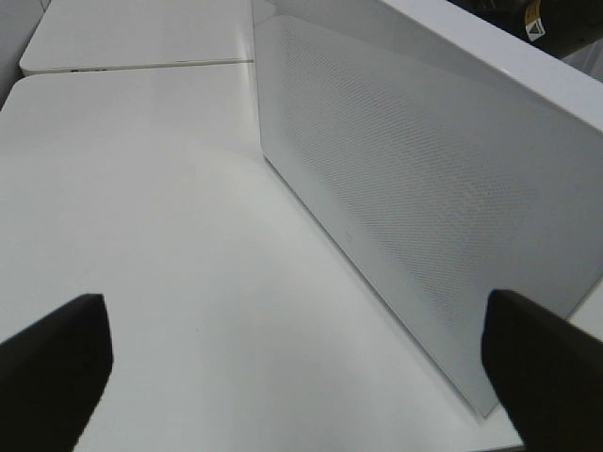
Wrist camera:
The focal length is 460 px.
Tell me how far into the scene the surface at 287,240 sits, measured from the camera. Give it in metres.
0.450
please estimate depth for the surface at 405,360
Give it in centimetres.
36.7
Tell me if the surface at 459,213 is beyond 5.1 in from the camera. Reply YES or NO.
YES
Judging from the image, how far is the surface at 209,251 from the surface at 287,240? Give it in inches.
3.0
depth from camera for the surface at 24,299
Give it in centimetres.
40.8
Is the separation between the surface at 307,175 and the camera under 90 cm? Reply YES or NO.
YES
